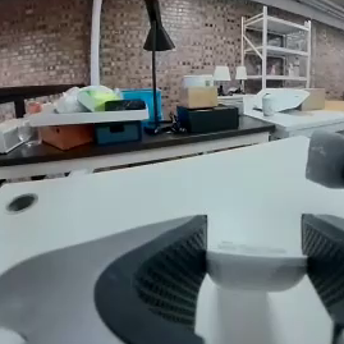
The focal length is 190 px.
### Would you say point (173, 200) lies more than 0.5 feet from where the camera is?
A: Yes
B: No
A

### What's the camera depth reading for point (187, 21)?
A: 7.2 feet
B: 4.2 feet
C: 12.6 feet
A

### Can you measure point (173, 200) to point (187, 21)?
A: 13.7 feet
B: 9.3 feet
B

### Distance of point (77, 72) from the lens?
A: 15.0 feet
B: 7.8 feet
B

### Measure how far point (136, 37) and point (167, 101) are from each other.
A: 5.2 feet
B: 3.2 feet
C: 8.7 feet
B

